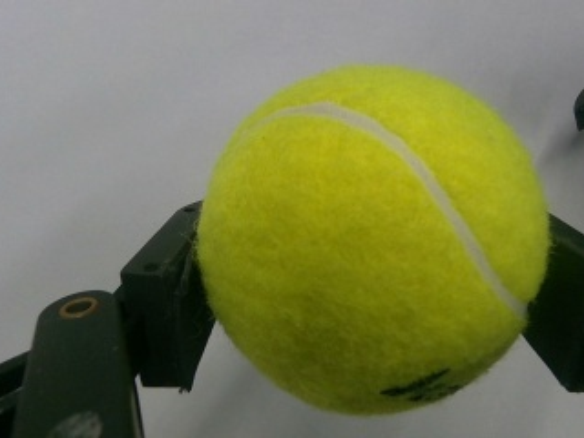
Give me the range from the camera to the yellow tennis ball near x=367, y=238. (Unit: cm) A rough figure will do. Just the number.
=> 4
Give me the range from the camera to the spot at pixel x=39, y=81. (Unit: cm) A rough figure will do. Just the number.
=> 19
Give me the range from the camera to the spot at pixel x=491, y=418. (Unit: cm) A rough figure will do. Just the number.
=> 16
